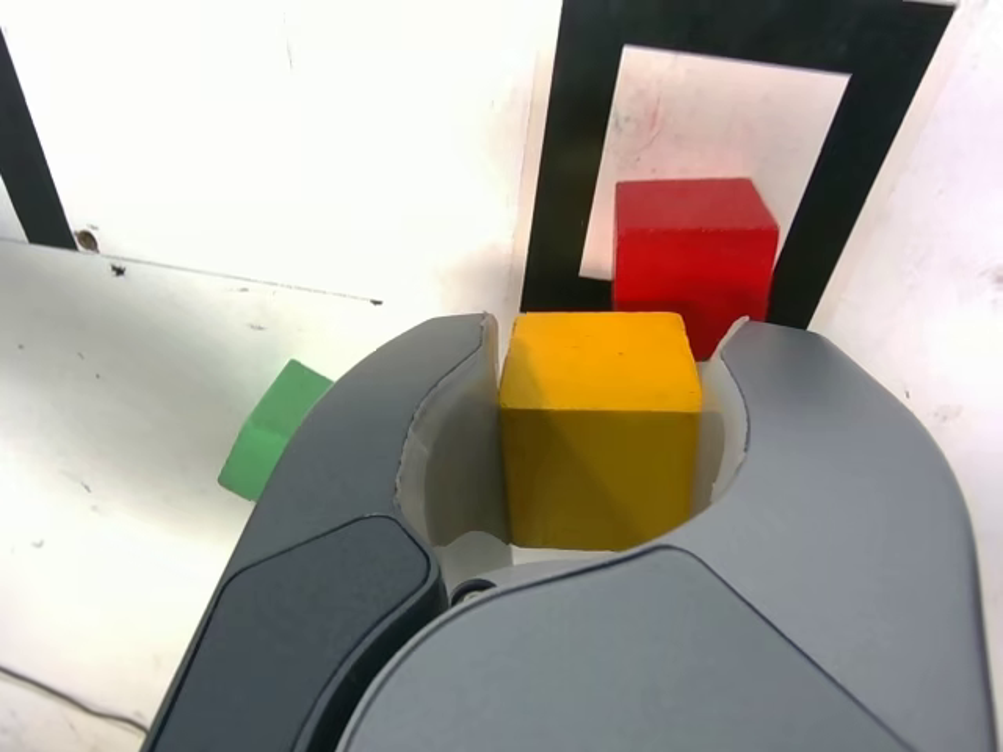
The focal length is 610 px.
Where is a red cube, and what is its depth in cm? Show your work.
Location: (695, 238)
Endpoints: (615, 269), (771, 269)
Span in pixels = 771 − 615 = 156 px
Real span ≈ 3.9 cm
Depth = focal length × real span ÷ span in pixels = 610 × 3.9 ÷ 156 = 15.2 cm
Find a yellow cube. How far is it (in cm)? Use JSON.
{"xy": [601, 387], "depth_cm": 12.1}
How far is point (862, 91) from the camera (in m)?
0.164
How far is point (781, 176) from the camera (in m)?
0.180
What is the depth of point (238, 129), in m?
0.195
